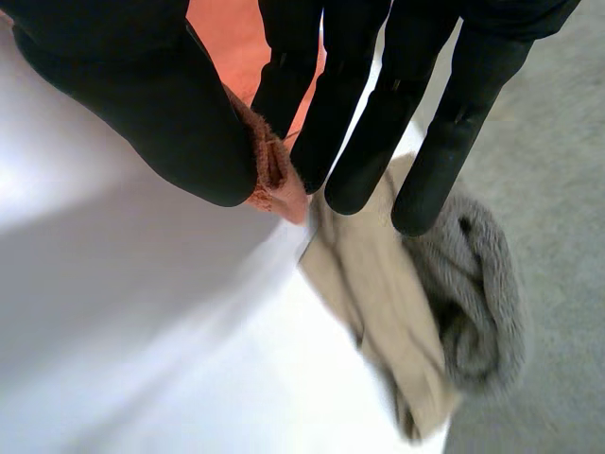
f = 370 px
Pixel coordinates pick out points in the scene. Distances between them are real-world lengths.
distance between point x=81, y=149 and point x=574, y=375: 34.7 inches
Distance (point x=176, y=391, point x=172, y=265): 2.8 inches
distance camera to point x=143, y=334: 8.0 inches
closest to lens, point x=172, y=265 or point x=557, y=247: Point x=172, y=265
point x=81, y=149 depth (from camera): 8.5 inches
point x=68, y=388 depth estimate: 6.8 inches
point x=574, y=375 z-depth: 27.8 inches
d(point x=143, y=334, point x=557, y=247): 26.9 inches
